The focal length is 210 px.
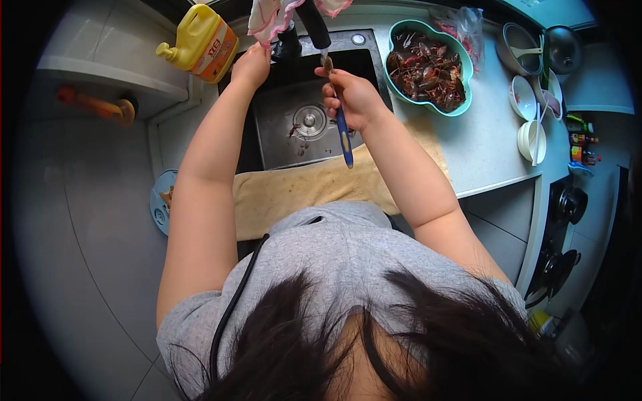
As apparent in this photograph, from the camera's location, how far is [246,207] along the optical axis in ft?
1.726

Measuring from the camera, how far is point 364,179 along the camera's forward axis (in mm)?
516

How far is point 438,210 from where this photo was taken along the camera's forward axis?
27.2 centimetres

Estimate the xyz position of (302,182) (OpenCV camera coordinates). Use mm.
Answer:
(-62, -24, 510)

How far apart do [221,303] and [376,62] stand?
0.591m

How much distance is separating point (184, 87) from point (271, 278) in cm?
55.3

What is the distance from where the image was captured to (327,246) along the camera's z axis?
20.7 cm

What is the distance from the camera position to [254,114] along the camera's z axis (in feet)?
2.180

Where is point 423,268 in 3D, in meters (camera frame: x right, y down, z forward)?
(0.095, 0.077, 0.180)

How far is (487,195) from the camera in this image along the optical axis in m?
1.871

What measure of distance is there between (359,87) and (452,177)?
0.421m

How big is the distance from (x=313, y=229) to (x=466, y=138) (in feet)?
1.762

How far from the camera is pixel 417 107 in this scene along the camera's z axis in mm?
470

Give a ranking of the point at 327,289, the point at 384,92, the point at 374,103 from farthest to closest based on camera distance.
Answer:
the point at 384,92, the point at 374,103, the point at 327,289

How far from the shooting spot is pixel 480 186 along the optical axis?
20.67 inches

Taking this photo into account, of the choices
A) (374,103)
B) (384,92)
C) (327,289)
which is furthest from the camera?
(384,92)

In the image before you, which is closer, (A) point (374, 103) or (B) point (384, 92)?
(A) point (374, 103)

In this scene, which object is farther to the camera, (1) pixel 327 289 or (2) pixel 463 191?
(2) pixel 463 191

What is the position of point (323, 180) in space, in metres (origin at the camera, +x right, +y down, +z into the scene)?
(-0.012, -0.028, 0.510)

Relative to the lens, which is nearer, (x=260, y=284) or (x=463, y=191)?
(x=260, y=284)

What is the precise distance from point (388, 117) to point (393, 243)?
6.58 inches

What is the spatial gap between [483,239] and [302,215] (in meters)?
1.671

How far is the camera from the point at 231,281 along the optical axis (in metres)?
0.165
